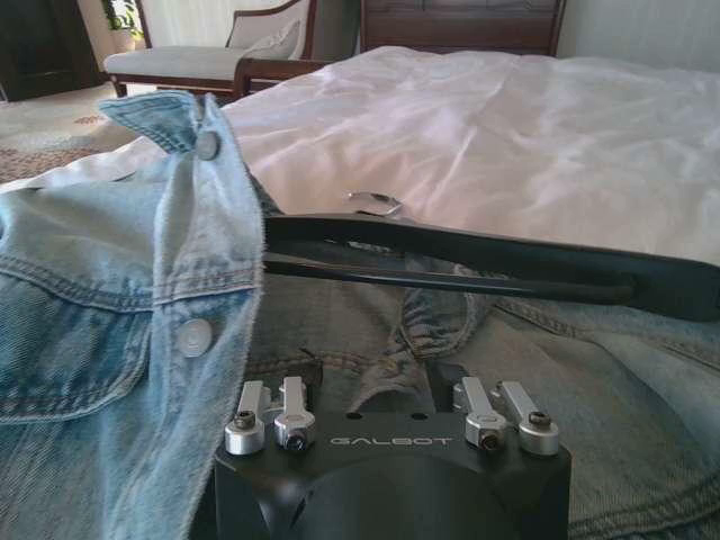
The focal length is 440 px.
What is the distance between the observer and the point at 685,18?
2305 mm

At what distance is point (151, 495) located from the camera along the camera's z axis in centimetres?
14.9

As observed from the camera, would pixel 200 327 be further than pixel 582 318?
No

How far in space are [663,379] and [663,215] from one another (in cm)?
25.1

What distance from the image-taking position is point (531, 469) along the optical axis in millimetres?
108

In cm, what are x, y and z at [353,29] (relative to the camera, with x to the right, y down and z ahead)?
(-0.4, -152.3, 272.4)

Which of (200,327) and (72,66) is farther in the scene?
(72,66)

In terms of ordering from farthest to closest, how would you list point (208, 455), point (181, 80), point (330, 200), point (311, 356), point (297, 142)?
point (181, 80)
point (297, 142)
point (330, 200)
point (311, 356)
point (208, 455)

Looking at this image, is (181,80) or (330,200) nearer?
(330,200)

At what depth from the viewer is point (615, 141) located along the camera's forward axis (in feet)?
1.80

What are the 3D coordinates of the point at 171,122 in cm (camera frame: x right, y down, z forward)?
(-12.0, -9.9, 28.5)

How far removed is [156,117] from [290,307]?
0.497ft

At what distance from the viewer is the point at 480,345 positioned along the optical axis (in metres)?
0.24

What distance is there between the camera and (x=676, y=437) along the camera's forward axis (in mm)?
191

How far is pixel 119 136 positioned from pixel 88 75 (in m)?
1.69

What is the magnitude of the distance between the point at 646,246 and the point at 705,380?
19.9 centimetres

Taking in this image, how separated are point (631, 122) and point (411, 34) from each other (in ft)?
7.00

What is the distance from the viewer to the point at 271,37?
2.61 metres

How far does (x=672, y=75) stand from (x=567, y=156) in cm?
71.6

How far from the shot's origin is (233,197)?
0.23m

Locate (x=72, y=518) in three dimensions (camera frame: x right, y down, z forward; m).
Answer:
(-0.109, 0.095, 0.167)

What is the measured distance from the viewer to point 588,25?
2.46 metres

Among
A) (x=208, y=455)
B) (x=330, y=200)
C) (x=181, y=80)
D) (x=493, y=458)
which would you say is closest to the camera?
(x=493, y=458)
